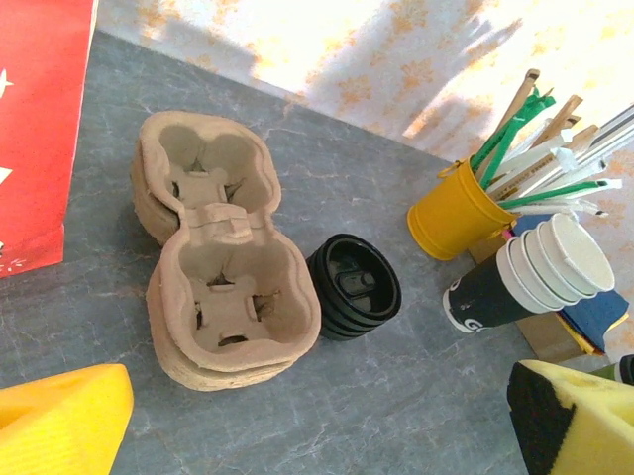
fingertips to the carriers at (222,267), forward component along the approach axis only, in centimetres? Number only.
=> 18.2
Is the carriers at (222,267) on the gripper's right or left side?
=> left
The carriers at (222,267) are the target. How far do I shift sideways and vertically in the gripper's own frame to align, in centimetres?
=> 7.1 to the left; 7.4 down
